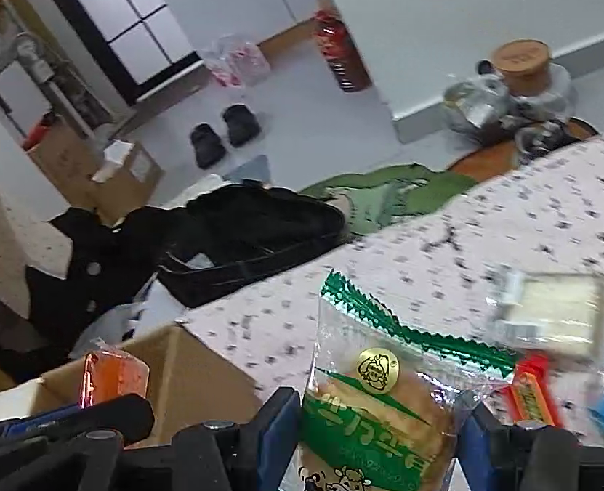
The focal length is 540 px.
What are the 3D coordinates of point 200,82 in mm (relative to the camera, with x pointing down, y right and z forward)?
(-866, -553, 2784)

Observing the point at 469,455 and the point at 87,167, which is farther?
the point at 87,167

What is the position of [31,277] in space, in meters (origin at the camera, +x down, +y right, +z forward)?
(0.072, -0.693, 1.264)

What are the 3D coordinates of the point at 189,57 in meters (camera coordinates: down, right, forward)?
(-1.088, -0.676, 2.996)

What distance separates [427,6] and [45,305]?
1.234 metres

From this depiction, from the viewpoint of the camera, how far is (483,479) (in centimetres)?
9.2

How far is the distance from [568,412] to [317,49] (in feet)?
7.115

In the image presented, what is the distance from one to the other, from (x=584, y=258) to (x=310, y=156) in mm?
1334

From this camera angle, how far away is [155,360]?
348 millimetres

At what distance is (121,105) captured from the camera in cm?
312.4

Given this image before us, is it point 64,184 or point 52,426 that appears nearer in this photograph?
point 52,426

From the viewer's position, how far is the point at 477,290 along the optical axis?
34.7 centimetres

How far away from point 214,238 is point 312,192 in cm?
42.0

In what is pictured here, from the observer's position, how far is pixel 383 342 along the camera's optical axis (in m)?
0.132

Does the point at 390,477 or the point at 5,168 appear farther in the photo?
the point at 5,168

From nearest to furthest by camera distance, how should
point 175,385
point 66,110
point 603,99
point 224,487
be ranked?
point 224,487 → point 175,385 → point 603,99 → point 66,110

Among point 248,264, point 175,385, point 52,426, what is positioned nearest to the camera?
point 52,426

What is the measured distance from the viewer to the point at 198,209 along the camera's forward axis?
3.869ft

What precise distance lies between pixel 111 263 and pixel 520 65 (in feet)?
3.804

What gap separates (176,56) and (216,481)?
10.589ft

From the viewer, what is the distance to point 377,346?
13.2 cm

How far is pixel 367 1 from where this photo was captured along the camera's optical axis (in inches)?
48.18

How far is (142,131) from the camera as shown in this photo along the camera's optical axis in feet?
8.980
